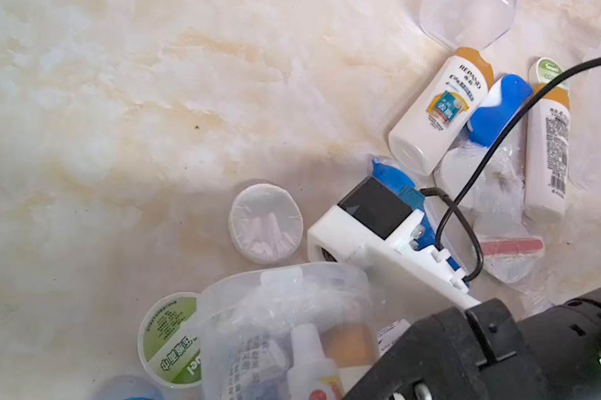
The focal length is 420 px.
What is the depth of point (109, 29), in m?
0.24
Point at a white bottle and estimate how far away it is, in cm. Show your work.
Position in the image: (422, 136)
Edge pixels: (419, 95), (462, 126)
Span in the image = √((462 - 419)² + (126 - 95)²) = 53 px
Physical span ≈ 3.9 cm
Distance from the camera = focal length · physical span / span in the image = 420 · 3.9 / 53 = 30.9 cm
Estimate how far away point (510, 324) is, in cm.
14.1
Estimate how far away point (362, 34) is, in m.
0.33
